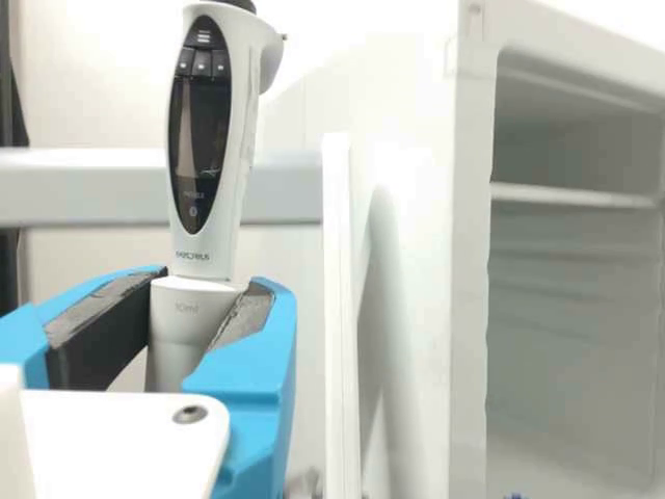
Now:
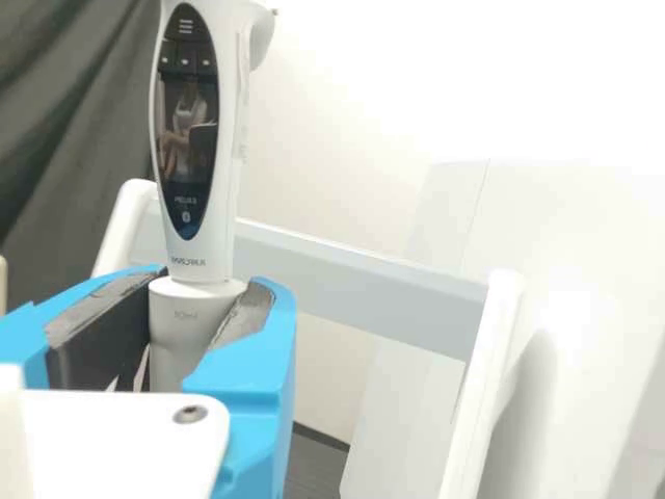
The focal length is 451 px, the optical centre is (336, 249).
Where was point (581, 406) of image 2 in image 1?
[417, 225]
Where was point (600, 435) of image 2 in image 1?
[434, 236]
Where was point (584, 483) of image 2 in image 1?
[434, 281]
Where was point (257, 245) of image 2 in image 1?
[85, 170]
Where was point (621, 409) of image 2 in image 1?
[442, 206]
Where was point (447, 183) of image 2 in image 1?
[278, 117]
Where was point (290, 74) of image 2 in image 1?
[102, 79]
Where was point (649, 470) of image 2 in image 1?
[477, 251]
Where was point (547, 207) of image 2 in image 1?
[356, 88]
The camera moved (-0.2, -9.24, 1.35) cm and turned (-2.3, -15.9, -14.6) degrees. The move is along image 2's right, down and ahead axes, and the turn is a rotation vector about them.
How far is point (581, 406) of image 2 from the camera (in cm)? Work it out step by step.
Match in image 1: (417, 225)
Lens distortion: small
Corrected for the turn = (417, 225) rotated by (2.3, 15.9, 14.6) degrees = (562, 244)
Parallax in y = 244 − 406 = -162 px
Pixels from centre = 244 − 249 = -5 px
Depth = (focal length × move down − pixels from centre × move ahead) / parallax = (451 × (-9.24) − (-5) × 1.35) / (-162) = (-4167.24 − (-6.75)) / (-162) = -4160.49 / (-162) = 25.7 cm
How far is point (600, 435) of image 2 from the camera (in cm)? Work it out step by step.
Match in image 1: (434, 236)
Lens distortion: small
Corrected for the turn = (434, 236) rotated by (2.3, 15.9, 14.6) degrees = (579, 261)
Parallax in y = 261 − 435 = -174 px
Pixels from centre = 261 − 249 = 12 px
Depth = (focal length × move down − pixels from centre × move ahead) / parallax = (451 × (-9.24) − 12 × 1.35) / (-174) = (-4167.24 − 16.2) / (-174) = -4183.44 / (-174) = 24.0 cm
